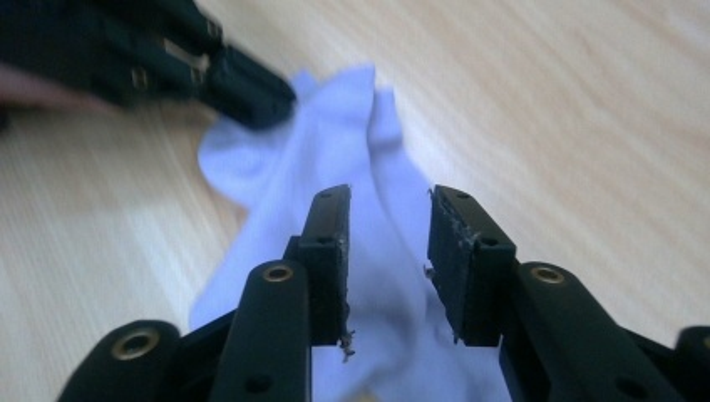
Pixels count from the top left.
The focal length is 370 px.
lens-to-sock @ <352, 143> distance	18 centimetres
depth to the spot at <543, 114>	20 centimetres
greater camera distance (the spot at <320, 24>, the spot at <652, 188>)	the spot at <320, 24>
lens-to-spot at <359, 312> distance	15 centimetres
the spot at <422, 168> camera depth	19 centimetres
the spot at <506, 59> range from camera	21 centimetres
